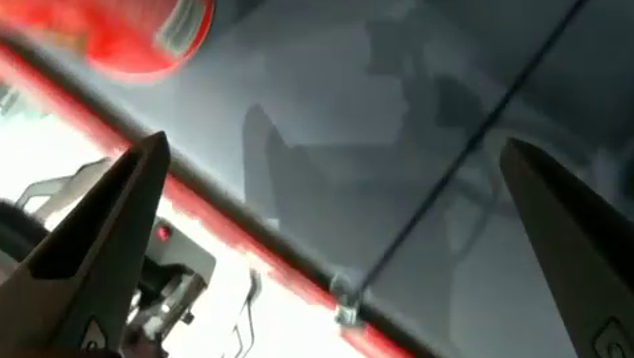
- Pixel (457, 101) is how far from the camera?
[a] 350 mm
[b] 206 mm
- b
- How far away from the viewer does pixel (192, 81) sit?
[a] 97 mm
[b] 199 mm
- b
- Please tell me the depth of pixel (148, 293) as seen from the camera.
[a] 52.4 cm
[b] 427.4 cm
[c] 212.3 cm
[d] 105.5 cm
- d
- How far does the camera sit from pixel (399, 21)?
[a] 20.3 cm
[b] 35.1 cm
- a
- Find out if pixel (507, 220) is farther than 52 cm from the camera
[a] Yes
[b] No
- b
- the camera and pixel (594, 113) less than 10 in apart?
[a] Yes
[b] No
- a
